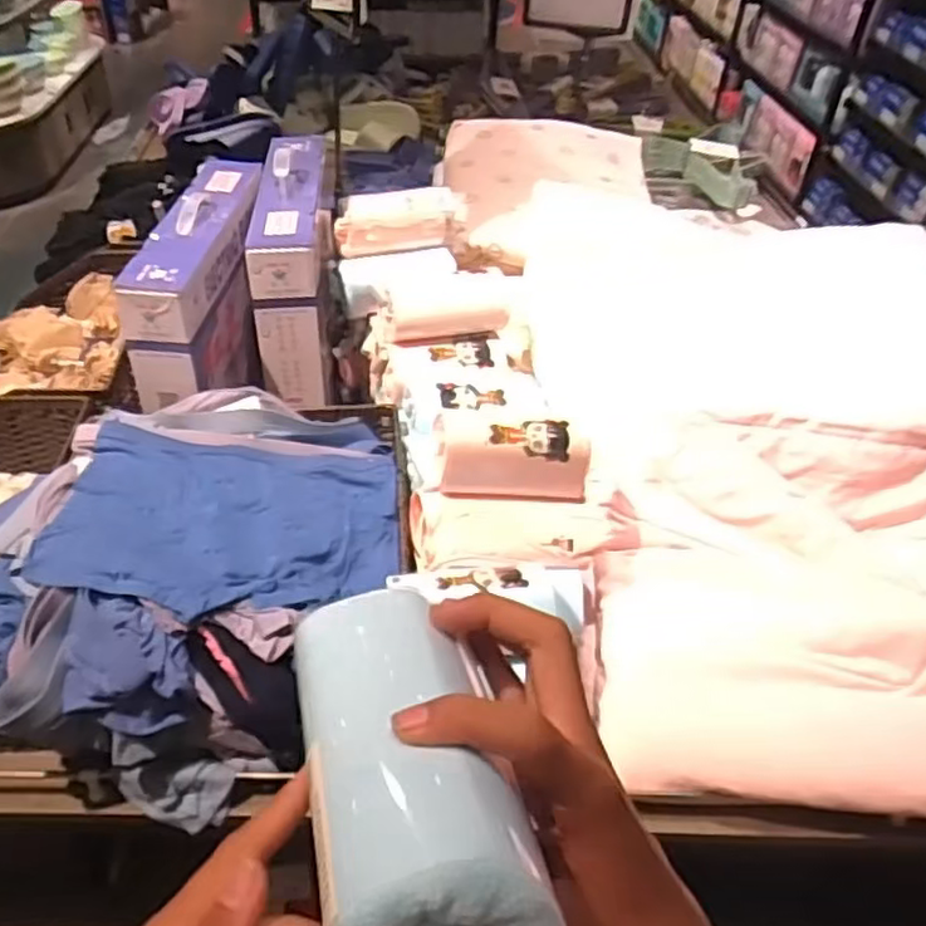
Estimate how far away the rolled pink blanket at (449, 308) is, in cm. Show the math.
Edges: (376, 316), (521, 293)
Real size ≈ 19.4 cm
Apparent size = sqrt((521 - 376)^2 + (316 - 293)^2) = 147 px
Focal length ≈ 800 px
Depth = focal length * real size / apparent size = 800 * 19.4 / 147 = 105.6 cm
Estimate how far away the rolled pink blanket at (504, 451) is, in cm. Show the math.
Edges: (441, 452), (590, 459)
Real size ≈ 16.0 cm
Apparent size = sqrt((590 - 441)^2 + (459 - 452)^2) = 149 px
Depth = focal length * real size / apparent size = 800 * 16.0 / 149 = 85.9 cm
